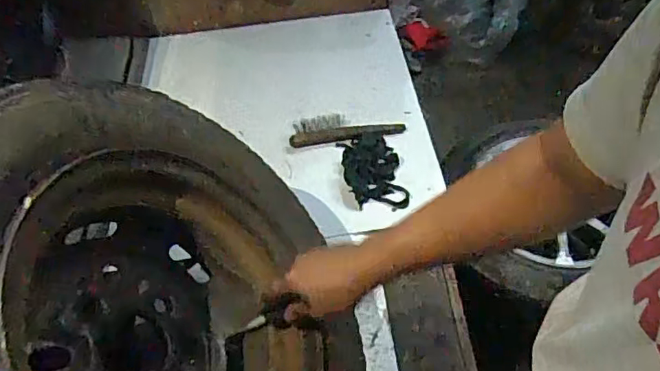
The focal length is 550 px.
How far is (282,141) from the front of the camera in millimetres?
1010

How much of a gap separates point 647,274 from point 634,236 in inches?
0.96

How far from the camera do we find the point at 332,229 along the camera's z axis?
0.861 metres

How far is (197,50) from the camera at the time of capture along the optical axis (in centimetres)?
112.5

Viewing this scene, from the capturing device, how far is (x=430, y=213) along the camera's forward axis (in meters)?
0.518

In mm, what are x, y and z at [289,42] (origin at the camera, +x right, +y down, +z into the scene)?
(-86, -308, 1177)

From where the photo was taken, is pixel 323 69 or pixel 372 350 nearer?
pixel 372 350

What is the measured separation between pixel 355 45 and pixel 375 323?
2.113ft

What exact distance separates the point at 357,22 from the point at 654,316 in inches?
40.79

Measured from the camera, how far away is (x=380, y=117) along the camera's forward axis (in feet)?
3.336

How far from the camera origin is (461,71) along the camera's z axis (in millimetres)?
1998

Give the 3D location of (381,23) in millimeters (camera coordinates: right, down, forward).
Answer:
(113, -350, 1167)

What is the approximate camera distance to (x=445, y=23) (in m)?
1.886

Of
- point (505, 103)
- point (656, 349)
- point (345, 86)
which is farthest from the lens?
point (505, 103)

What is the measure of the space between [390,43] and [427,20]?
0.815 m

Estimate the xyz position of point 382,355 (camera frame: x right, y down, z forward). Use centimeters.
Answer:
(7.1, 22.5, 72.8)

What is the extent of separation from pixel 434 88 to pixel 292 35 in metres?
0.976

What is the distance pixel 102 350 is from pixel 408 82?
74.3 centimetres

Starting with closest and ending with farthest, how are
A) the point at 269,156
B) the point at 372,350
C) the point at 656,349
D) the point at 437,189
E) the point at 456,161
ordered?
the point at 656,349 → the point at 372,350 → the point at 437,189 → the point at 269,156 → the point at 456,161

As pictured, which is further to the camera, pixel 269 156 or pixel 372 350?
pixel 269 156

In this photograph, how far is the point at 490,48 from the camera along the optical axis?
1.951 metres

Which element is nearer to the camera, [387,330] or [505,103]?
[387,330]

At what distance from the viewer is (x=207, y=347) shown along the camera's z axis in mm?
594
